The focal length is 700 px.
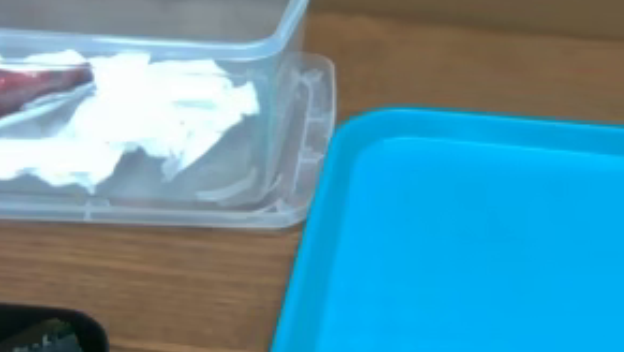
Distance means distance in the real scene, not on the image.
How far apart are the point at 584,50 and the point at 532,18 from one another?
54 millimetres

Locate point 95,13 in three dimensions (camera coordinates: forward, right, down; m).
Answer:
(0.493, -0.145, -0.111)

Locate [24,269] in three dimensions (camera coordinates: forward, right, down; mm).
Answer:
(360, -134, 43)

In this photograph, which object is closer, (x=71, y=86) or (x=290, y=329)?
(x=290, y=329)

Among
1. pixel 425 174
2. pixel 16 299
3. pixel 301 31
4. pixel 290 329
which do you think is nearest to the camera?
pixel 290 329

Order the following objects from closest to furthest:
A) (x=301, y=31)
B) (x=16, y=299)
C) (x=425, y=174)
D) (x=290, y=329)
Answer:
(x=290, y=329), (x=16, y=299), (x=301, y=31), (x=425, y=174)

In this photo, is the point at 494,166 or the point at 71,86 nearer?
the point at 71,86

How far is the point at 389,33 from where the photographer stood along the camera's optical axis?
0.584 meters

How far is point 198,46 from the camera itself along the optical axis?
0.316 m

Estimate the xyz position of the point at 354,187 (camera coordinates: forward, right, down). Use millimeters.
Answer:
(404, 26, 6)

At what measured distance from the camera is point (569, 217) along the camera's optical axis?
379mm

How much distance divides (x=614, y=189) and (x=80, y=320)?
0.296 metres

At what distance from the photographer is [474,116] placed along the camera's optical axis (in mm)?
444

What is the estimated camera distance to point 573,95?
49.7cm

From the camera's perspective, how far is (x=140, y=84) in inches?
13.55

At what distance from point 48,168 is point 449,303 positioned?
22.0cm

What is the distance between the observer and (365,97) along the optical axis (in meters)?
0.494

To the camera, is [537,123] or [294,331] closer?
[294,331]

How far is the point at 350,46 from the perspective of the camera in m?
0.564

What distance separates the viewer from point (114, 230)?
381 mm

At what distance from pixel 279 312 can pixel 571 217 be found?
176mm

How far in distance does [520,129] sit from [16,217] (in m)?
0.293

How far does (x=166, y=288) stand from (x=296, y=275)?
0.211 feet
